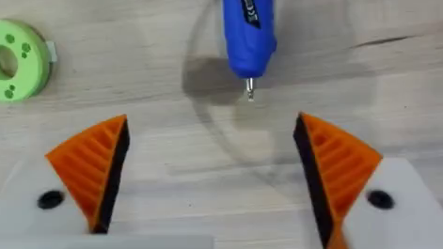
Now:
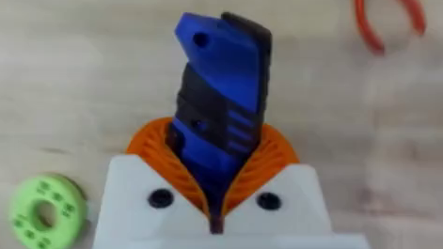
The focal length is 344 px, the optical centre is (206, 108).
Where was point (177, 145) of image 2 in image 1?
moved
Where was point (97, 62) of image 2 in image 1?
out of view
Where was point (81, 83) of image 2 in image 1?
out of view
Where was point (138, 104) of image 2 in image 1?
out of view
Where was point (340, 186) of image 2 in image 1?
out of view
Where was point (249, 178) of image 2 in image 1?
on the gripper
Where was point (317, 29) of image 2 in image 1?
out of view
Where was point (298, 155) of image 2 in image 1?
out of view
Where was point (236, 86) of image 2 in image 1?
out of view
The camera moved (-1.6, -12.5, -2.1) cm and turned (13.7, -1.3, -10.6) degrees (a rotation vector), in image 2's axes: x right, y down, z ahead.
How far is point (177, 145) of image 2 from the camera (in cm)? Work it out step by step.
Same point in image 1: it moved, so can't triangulate
Depth ≈ 16.6 cm
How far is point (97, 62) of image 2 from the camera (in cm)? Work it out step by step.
Same point in image 1: out of view, so can't triangulate
Depth ≈ 41.1 cm
